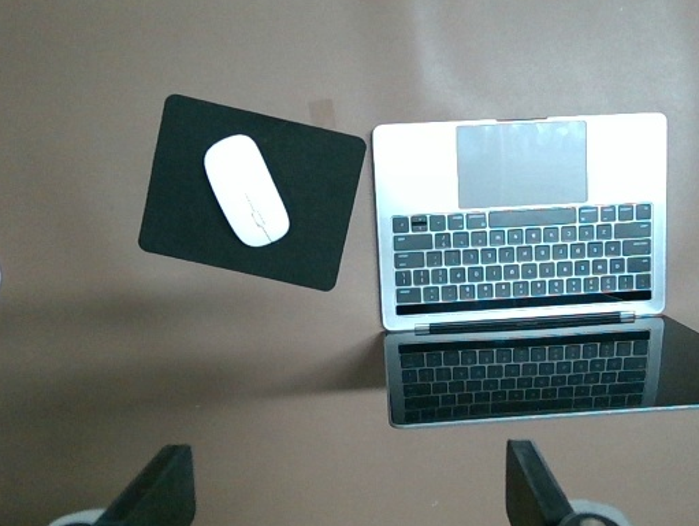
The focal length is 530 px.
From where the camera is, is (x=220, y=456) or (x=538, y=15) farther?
(x=220, y=456)

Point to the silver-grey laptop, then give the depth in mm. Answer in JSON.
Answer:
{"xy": [517, 228], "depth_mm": 536}

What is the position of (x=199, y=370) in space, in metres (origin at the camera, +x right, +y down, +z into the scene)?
(-0.158, 0.114, 0.574)

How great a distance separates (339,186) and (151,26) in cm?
24.3

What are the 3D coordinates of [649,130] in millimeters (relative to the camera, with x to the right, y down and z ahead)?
(308, -136, 520)

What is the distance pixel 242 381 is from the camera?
574mm

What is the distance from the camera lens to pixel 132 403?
0.581m

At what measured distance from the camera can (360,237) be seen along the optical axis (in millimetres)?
549

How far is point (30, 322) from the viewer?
1.884 feet

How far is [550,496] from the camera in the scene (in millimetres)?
116

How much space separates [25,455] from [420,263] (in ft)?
1.544

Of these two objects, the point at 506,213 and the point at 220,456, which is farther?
the point at 220,456

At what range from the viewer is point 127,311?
1.867 feet

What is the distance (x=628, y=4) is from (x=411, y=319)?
0.389m

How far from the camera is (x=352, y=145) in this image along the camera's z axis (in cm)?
53.7

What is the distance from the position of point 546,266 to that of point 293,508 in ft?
1.247

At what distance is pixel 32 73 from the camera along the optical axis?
1.777 feet
